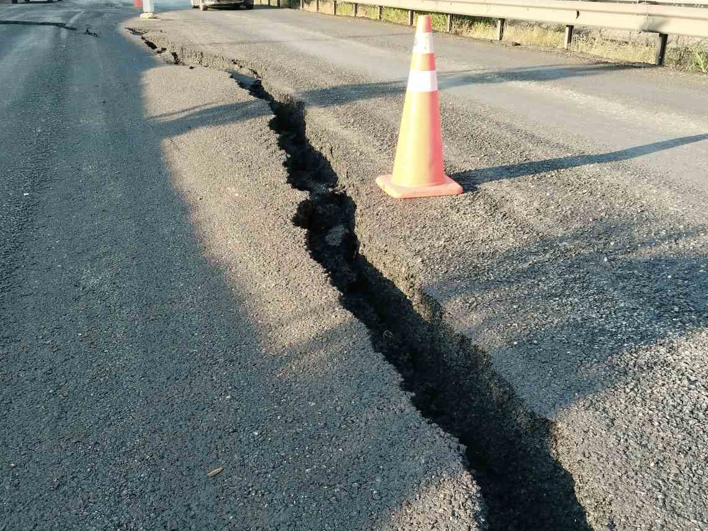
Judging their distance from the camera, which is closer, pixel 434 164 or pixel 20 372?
pixel 20 372

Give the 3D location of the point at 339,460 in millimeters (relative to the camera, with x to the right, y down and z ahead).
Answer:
(-46, 596, 2168)

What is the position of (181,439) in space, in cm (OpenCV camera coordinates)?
(-56, 56, 226)

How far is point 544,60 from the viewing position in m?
10.3

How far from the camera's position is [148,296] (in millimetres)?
3253

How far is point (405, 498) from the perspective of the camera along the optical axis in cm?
202

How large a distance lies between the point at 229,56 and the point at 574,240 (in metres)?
7.78

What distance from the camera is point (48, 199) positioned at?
4618 mm

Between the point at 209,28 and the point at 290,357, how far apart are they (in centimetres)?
1391

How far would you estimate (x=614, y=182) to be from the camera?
15.4 ft

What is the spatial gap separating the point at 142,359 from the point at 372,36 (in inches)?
472

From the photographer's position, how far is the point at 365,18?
60.4ft

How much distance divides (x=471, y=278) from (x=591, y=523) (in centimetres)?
151

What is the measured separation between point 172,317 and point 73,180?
2.44 meters

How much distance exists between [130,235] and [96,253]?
282 millimetres

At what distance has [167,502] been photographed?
1987 mm

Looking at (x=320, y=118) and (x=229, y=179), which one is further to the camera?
(x=320, y=118)

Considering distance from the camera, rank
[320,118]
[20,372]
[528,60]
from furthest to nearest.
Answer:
[528,60] > [320,118] > [20,372]

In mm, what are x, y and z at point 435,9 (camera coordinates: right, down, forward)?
(1590, -5055, 14413)

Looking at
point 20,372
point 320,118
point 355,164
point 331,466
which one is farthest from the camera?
point 320,118

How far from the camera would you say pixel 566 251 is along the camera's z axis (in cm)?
366

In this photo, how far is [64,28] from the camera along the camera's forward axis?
51.8 ft

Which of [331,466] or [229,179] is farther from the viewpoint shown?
[229,179]
